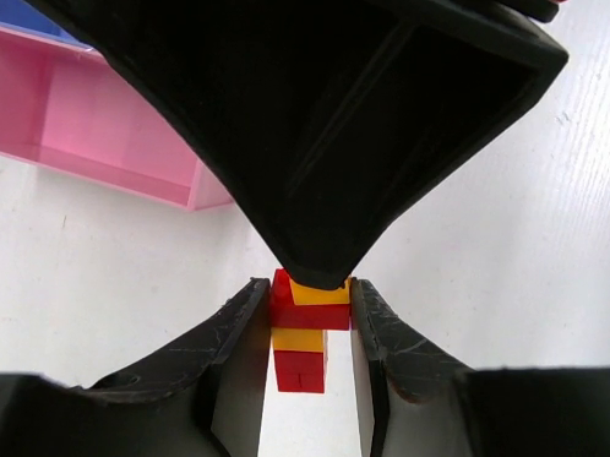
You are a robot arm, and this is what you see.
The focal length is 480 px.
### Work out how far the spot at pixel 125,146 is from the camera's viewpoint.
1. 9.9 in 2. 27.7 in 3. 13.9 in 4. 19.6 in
3

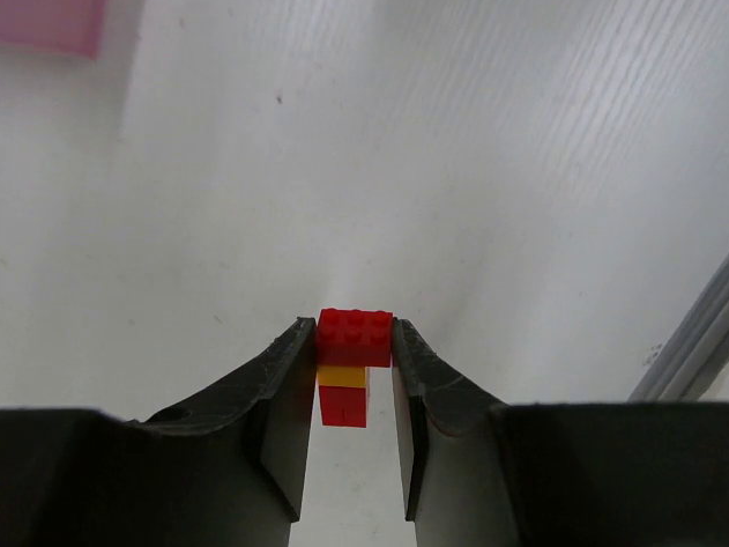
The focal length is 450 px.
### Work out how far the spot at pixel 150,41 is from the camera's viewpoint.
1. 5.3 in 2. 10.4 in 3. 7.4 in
3

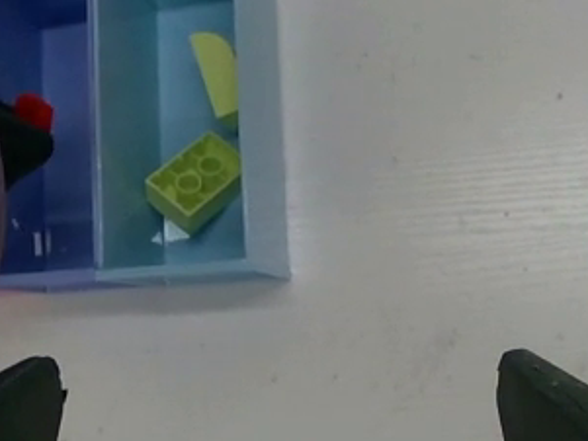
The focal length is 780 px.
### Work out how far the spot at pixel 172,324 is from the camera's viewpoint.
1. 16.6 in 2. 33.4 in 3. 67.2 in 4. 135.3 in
1

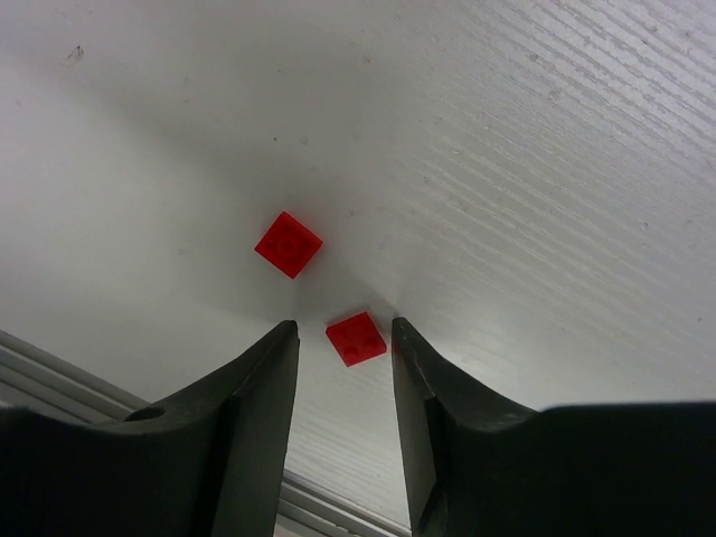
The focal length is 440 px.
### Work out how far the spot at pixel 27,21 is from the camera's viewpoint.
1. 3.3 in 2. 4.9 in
2

